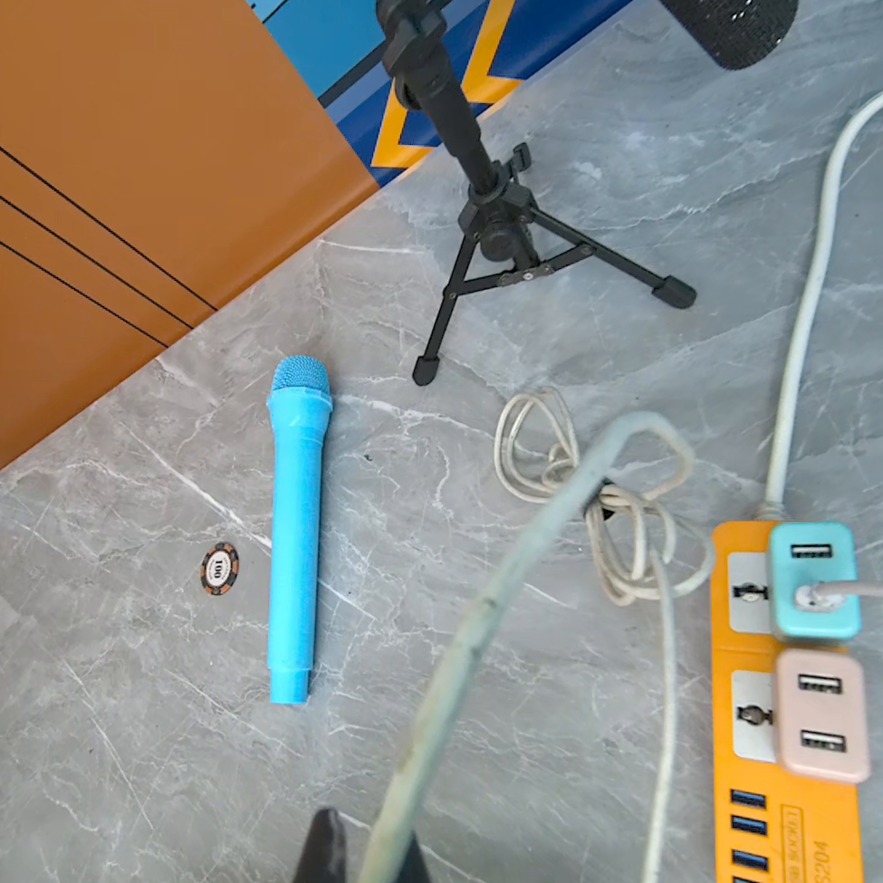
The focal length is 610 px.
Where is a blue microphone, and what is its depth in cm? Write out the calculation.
Pixel: (299, 403)
Opposite edges: (300, 356), (300, 703)
Apparent size = 703 - 356 = 347 px
Physical size ≈ 22.8 cm
Depth = focal length * physical size / apparent size = 610 * 22.8 / 347 = 40.1 cm
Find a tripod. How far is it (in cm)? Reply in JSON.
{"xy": [498, 218], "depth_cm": 33.7}
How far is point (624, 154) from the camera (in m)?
0.401
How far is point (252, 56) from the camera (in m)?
0.434
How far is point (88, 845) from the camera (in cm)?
49.5
